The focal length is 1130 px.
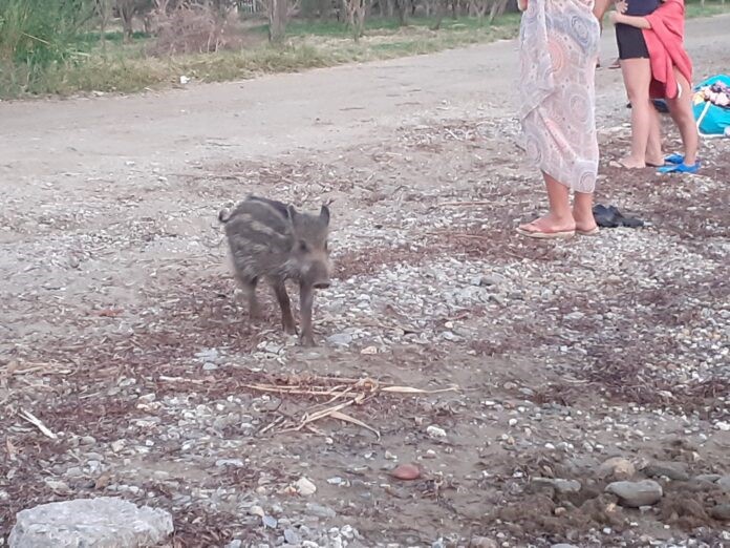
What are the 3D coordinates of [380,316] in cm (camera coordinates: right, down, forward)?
(8, 22, 579)

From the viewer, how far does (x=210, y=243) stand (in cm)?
722

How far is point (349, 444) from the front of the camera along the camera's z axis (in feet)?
14.0

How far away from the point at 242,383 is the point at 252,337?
69cm

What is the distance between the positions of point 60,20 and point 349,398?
1115 centimetres

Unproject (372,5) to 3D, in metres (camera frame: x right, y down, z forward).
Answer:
(0.23, -7.71, 32.38)

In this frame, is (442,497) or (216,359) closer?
(442,497)

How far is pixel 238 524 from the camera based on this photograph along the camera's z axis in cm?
360

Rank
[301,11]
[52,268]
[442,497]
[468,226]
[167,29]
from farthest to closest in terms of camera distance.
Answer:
[301,11] > [167,29] > [468,226] > [52,268] > [442,497]

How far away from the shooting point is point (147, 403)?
180 inches

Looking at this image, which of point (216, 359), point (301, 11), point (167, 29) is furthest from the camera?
point (301, 11)

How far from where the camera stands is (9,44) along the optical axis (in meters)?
13.8

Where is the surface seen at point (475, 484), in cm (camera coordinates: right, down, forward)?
(39, 74, 396)

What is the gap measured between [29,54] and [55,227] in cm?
720

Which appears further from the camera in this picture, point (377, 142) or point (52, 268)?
point (377, 142)

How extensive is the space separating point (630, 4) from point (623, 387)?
492 cm

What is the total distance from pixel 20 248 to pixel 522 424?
370cm

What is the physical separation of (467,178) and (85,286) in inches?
162

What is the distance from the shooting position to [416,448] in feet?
13.9

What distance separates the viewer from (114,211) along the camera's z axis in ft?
25.9

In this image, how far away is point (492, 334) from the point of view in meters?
5.64

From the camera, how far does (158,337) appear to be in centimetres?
541

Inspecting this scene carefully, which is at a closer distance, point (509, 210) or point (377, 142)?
point (509, 210)
